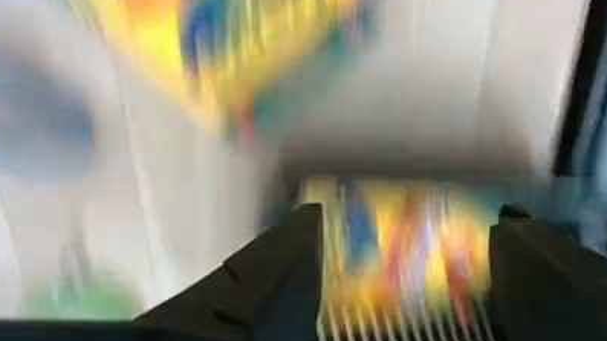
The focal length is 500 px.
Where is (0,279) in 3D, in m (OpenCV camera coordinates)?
(-0.113, 0.040, 0.202)

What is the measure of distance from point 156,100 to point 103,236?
6.0 centimetres

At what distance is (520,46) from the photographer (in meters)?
0.196

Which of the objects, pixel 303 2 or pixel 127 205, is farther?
pixel 127 205

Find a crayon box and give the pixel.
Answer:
[398,248]

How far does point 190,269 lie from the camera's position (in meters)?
0.216

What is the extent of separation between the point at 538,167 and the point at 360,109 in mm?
100

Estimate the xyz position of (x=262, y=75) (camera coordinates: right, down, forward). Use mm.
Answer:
(-14, -34, 176)

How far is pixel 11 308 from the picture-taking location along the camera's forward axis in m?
0.209

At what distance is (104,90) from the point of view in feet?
0.572

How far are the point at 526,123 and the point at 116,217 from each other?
0.583 feet

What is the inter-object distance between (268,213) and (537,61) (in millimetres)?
132

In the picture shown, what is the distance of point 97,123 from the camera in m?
0.179

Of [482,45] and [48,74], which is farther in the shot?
[482,45]

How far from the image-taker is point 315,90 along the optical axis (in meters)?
0.189

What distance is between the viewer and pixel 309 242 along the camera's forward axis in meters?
0.087

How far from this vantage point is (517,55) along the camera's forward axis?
7.80 inches
